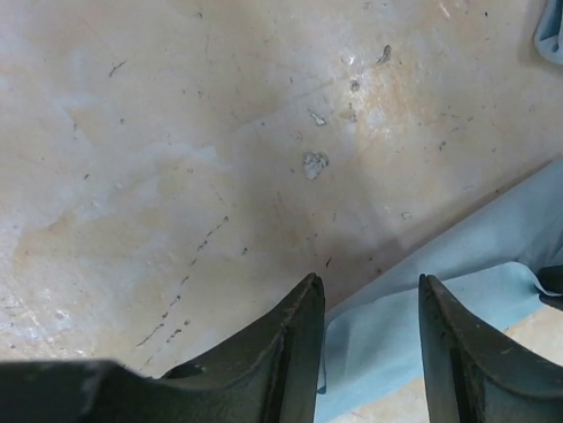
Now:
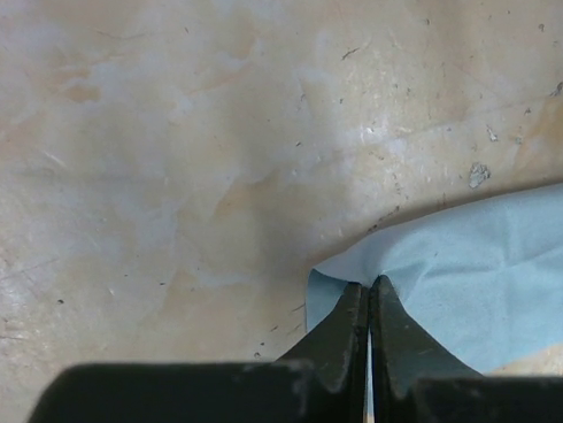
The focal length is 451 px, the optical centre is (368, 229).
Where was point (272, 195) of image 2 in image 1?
[74, 234]
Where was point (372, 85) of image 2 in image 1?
[155, 97]
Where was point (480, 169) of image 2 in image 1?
[315, 158]
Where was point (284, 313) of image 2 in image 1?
[128, 349]
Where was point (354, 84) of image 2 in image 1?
[132, 100]
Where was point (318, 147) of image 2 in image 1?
[111, 174]
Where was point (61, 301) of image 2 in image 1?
out of view
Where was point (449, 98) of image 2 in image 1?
[253, 91]
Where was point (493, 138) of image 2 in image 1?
[320, 122]
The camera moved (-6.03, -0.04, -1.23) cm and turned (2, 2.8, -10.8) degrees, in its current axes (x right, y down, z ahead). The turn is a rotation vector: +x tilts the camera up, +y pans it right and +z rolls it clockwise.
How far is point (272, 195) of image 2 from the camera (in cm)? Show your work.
Match in image 1: (74, 234)
Lens distortion: small
Corrected for the turn = (74, 234) rotated by (-2, -2.8, 10.8) degrees = (45, 191)
Disparity in x = 45 - 272 = -227 px
Pixels from centre = 45 - 368 = -323 px
Depth = (focal length · move right - pixels from centre · move ahead) / disparity = (451 · (-6.03) - (-323) · (-1.23)) / (-227) = (-2719.53 - 397.29) / (-227) = -3116.82 / (-227) = 13.7 cm
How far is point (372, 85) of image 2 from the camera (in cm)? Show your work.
Match in image 1: (155, 97)
Lens distortion: small
Corrected for the turn = (155, 97) rotated by (-2, -2.8, 10.8) degrees = (158, 71)
Disparity in x = 158 - 372 = -214 px
Pixels from centre = 158 - 368 = -210 px
Depth = (focal length · move right - pixels from centre · move ahead) / disparity = (451 · (-6.03) - (-210) · (-1.23)) / (-214) = (-2719.53 - 258.3) / (-214) = -2977.83 / (-214) = 13.9 cm
